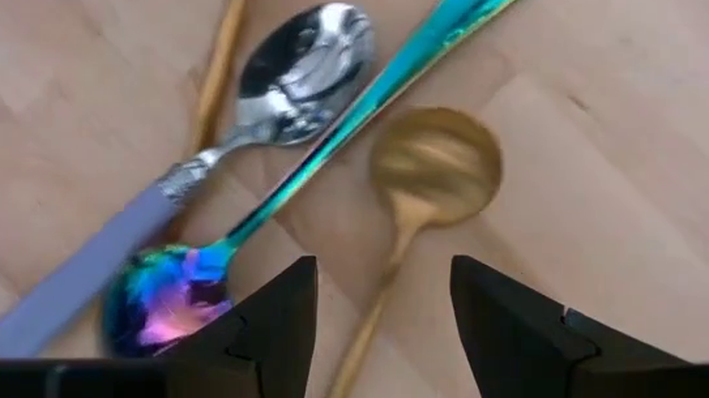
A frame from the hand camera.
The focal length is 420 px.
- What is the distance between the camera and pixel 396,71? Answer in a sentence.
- From the viewpoint of this photo, pixel 396,71 is 12.9 centimetres away.
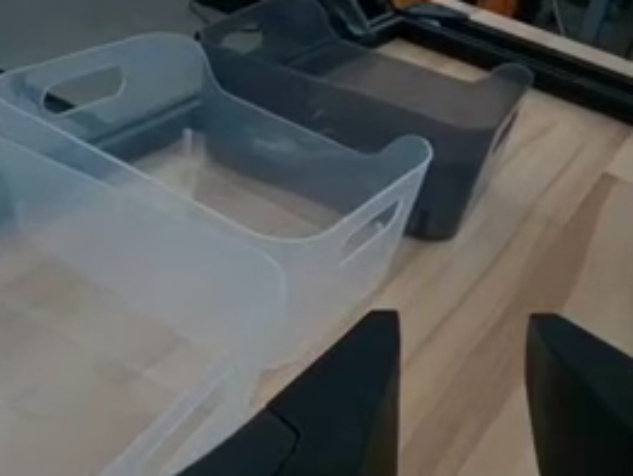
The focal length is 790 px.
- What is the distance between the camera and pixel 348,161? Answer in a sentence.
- From the viewpoint of this photo, pixel 348,161 is 47.2 centimetres away.
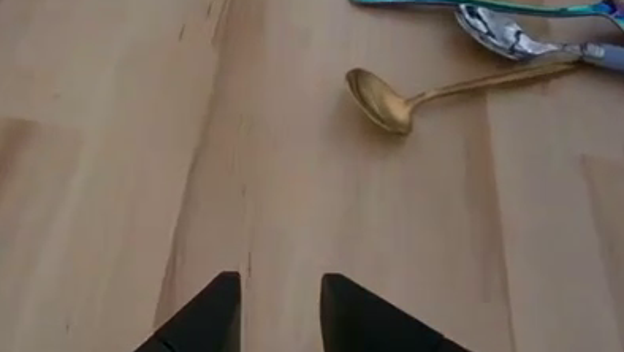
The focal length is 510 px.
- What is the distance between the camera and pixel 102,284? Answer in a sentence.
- From the viewpoint of this photo, pixel 102,284 is 17.8 centimetres away.
